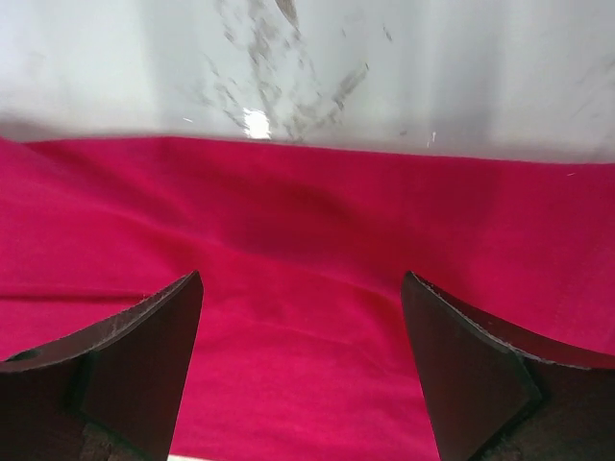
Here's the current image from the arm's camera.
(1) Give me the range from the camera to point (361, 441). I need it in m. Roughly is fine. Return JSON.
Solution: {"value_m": 0.22}
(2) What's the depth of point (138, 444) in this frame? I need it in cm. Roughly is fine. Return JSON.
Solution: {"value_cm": 9}
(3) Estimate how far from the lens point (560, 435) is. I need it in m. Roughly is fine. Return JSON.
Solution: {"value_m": 0.06}
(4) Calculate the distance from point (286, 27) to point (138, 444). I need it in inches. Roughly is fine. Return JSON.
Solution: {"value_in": 6}
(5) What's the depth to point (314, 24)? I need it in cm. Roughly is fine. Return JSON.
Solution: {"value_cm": 15}
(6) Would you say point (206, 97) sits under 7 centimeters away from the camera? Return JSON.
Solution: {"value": false}
